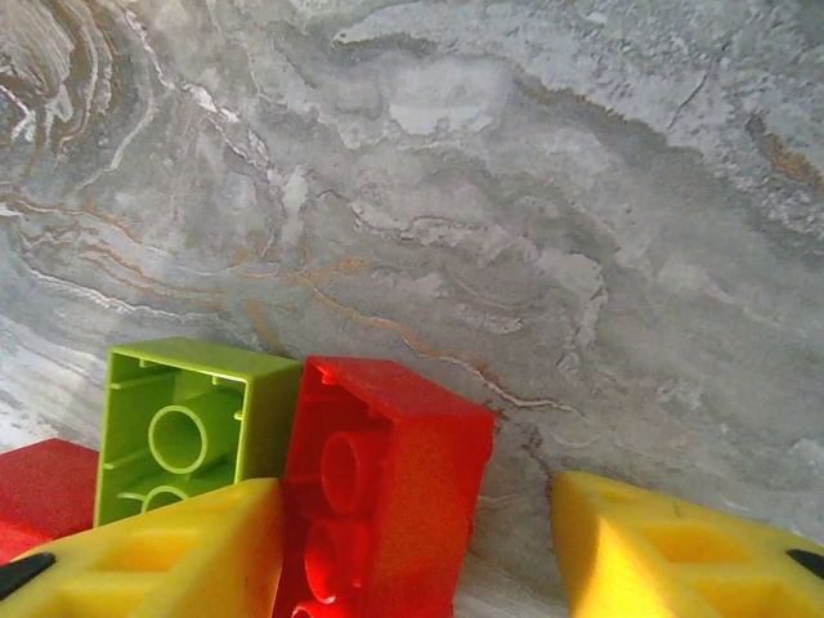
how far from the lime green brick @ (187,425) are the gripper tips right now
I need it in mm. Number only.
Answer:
48
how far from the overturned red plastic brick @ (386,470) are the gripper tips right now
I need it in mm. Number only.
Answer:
21
